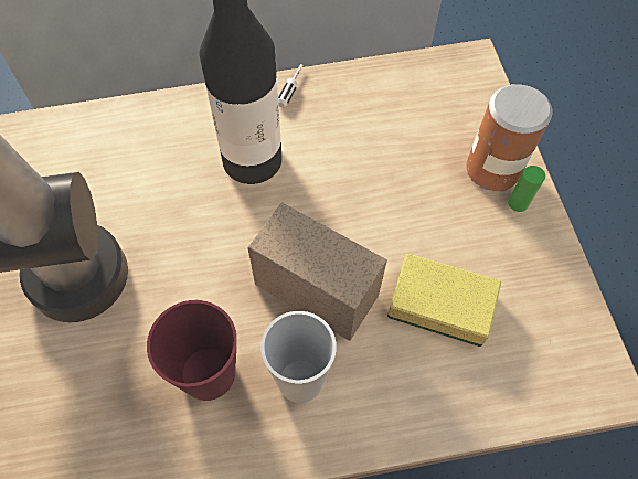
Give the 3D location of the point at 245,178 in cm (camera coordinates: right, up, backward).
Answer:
(-9.0, 7.5, -77.0)

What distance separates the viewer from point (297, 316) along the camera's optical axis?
58.3 cm

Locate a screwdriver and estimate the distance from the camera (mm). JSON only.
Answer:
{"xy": [288, 89], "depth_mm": 831}

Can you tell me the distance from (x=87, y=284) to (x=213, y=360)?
0.528 feet

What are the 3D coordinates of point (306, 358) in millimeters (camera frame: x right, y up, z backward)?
(-14, -125, -665)

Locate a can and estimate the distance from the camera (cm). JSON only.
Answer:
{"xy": [508, 136], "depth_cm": 68.4}

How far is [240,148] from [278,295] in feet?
0.564

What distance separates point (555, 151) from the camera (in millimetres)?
1609

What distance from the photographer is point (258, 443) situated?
0.636m

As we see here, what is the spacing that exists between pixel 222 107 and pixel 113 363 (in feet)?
0.979

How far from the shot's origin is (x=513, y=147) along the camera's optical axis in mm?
697

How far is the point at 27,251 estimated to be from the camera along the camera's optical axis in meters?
0.572

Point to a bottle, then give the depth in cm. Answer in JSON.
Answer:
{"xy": [240, 73], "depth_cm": 61.3}

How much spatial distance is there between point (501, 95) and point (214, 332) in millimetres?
396

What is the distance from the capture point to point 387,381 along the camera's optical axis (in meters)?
0.668

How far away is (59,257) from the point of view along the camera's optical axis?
585 mm

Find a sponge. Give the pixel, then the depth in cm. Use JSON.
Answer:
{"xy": [445, 300], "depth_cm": 67.6}

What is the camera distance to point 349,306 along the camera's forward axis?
0.607 metres
